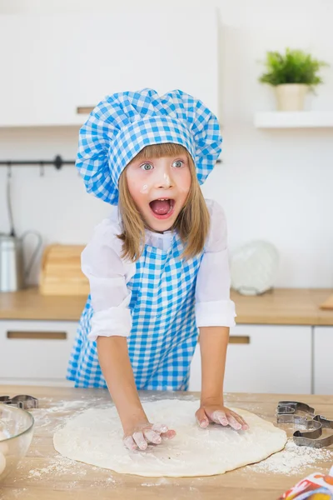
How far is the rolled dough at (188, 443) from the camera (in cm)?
112.1
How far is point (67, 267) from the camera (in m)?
2.59
